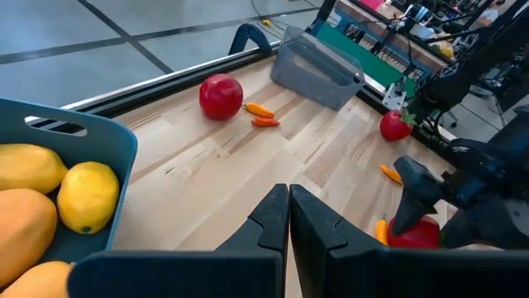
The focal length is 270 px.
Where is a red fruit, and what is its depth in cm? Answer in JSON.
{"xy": [221, 89], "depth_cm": 39.6}
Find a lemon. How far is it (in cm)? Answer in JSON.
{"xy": [88, 193], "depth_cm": 22.5}
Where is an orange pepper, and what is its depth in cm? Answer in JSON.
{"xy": [256, 108], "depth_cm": 47.1}
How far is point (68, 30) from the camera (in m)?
1.770
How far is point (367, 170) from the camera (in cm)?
49.6
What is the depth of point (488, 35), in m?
0.518
